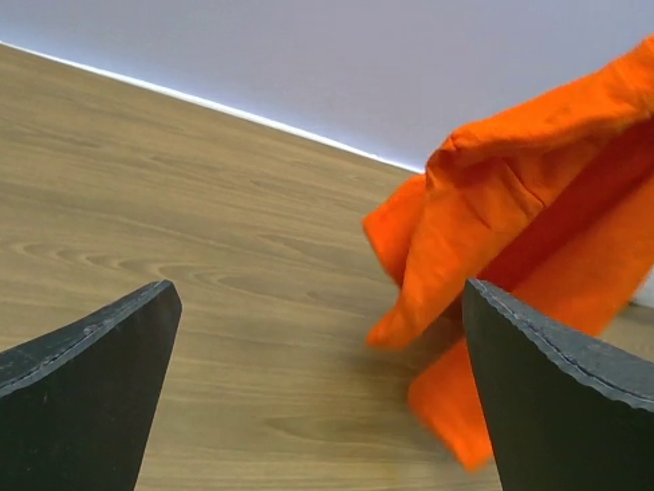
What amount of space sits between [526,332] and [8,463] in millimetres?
89

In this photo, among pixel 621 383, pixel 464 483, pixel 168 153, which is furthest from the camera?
pixel 168 153

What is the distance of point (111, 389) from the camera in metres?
0.109

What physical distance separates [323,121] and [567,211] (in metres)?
0.491

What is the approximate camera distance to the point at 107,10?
0.635 metres

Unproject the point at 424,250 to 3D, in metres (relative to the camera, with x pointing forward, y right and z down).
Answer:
(0.324, 0.060, 0.003)

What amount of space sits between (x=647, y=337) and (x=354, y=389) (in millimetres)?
565

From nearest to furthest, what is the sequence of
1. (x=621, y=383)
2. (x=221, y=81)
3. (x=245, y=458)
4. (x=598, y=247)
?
(x=621, y=383), (x=598, y=247), (x=245, y=458), (x=221, y=81)

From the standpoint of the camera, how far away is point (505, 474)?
4.48 inches

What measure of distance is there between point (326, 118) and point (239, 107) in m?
0.129

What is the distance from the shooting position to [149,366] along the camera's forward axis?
0.130 metres

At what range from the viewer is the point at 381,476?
0.442 meters

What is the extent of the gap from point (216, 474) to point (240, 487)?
0.066 feet

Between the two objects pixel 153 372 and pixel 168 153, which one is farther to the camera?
pixel 168 153

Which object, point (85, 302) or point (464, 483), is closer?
point (85, 302)

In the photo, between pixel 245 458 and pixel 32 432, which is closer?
pixel 32 432

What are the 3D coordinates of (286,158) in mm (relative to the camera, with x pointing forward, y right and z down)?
(709, -55, -117)

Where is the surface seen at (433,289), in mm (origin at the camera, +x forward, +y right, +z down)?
(326, 66, 27)

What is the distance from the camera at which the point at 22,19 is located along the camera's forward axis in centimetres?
63.1

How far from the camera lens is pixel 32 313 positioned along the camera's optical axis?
1.346 feet

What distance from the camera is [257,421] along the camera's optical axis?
1.405 ft

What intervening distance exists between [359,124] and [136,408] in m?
0.719

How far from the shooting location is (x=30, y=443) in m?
0.081
